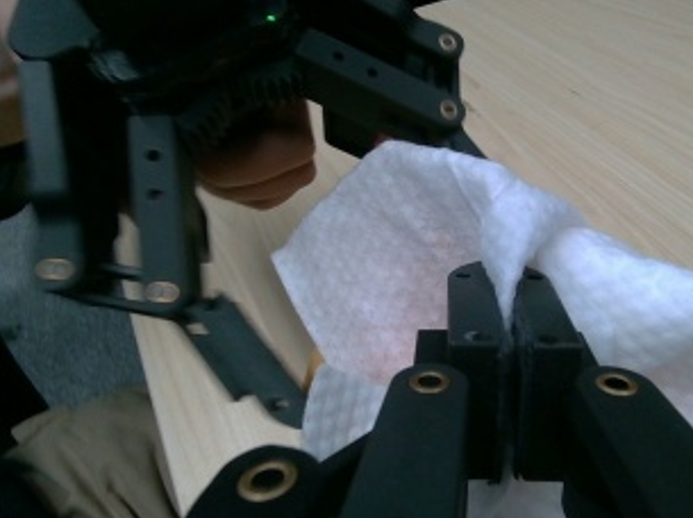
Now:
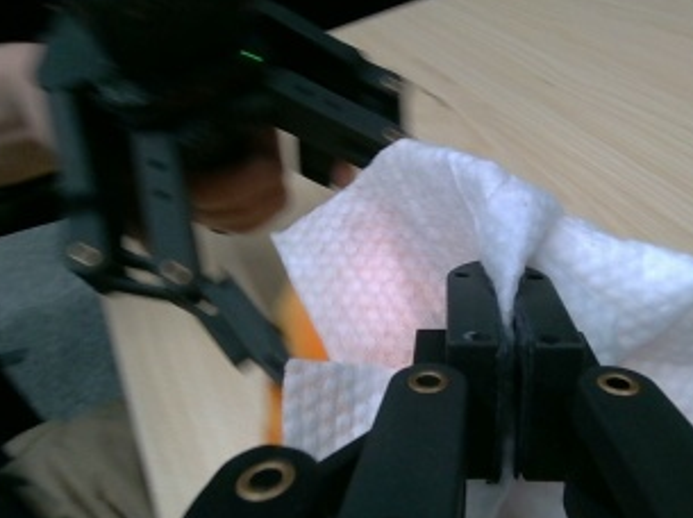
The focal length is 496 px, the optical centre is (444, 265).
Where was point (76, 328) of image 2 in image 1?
[72, 307]
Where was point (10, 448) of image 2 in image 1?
[18, 433]
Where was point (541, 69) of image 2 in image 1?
[570, 78]
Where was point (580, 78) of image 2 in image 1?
[608, 90]
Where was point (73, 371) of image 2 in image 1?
[68, 351]
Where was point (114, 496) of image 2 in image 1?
[124, 489]
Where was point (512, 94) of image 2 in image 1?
[540, 102]
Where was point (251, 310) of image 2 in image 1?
moved
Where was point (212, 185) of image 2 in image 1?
moved
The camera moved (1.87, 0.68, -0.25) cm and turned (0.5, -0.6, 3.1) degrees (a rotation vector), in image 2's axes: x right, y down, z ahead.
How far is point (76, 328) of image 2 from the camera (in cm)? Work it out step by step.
In image 1: (72, 307)
Lens distortion: small
Corrected for the turn = (72, 307) rotated by (-0.5, 0.6, -3.1) degrees = (83, 331)
Parallax in x = 83 − 76 = 7 px, too small to triangulate
Depth ≈ 112.8 cm
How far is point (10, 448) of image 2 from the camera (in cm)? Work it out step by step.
In image 1: (18, 433)
Lens distortion: small
Corrected for the turn = (18, 433) rotated by (-0.5, 0.6, -3.1) degrees = (35, 459)
Parallax in x = 35 − 10 = 25 px
Pixels from centre = 35 − 444 = -409 px
Depth = (focal length × move right − pixels from centre × move ahead) ÷ parallax = (496 × 1.87 − (-409) × (-0.25)) ÷ 25 = (927.52 − 102.25) ÷ 25 = 825.27 ÷ 25 = 33.0 cm
